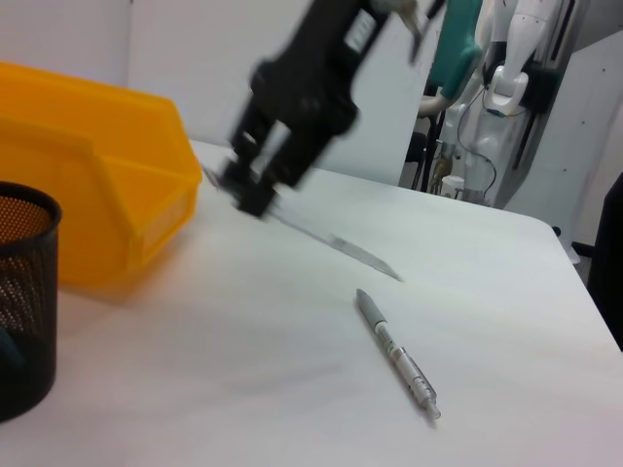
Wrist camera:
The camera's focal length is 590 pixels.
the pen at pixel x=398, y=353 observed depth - 41 cm
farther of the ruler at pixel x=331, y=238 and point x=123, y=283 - the ruler at pixel x=331, y=238
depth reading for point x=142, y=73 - 83 cm
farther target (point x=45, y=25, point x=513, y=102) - point x=513, y=102
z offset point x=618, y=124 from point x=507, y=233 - 121 cm
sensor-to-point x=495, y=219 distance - 74 cm
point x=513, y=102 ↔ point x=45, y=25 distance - 143 cm
